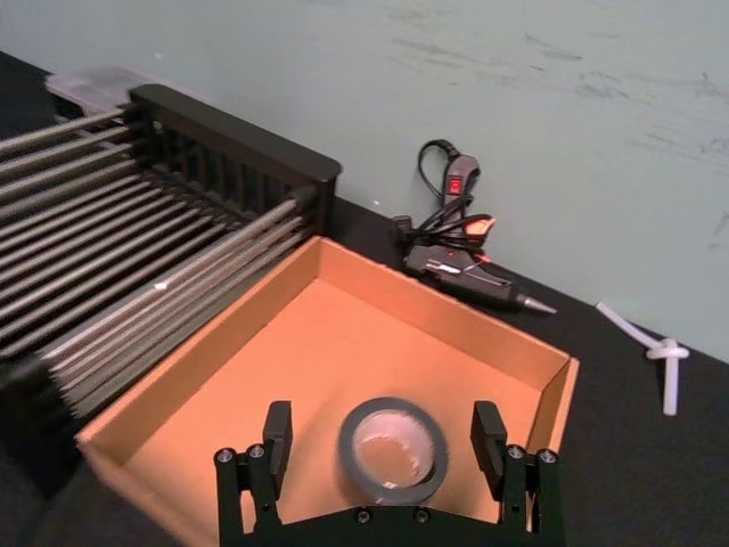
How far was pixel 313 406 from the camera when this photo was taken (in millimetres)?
277

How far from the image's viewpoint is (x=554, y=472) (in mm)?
149

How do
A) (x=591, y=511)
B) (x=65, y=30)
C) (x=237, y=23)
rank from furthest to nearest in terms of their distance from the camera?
(x=65, y=30)
(x=237, y=23)
(x=591, y=511)

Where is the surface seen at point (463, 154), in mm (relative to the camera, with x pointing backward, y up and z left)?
(-365, 103, -78)

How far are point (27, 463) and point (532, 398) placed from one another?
283 mm

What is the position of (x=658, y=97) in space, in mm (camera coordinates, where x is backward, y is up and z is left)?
(-279, 115, -183)

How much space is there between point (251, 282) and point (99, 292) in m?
0.12

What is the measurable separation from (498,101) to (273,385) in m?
0.26

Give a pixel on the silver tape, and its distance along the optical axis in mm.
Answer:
[390, 450], 262 mm

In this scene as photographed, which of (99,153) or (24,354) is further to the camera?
(99,153)

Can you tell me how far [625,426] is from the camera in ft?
0.97

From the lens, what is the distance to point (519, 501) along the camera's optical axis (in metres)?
0.14

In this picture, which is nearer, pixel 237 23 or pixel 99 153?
pixel 99 153

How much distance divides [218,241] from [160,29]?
28.2 cm

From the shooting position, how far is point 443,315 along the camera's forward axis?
31.7 cm

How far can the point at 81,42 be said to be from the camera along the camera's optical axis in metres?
0.55

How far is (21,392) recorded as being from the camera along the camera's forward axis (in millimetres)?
180

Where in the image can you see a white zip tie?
(664, 353)

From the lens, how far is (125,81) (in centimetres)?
49.2
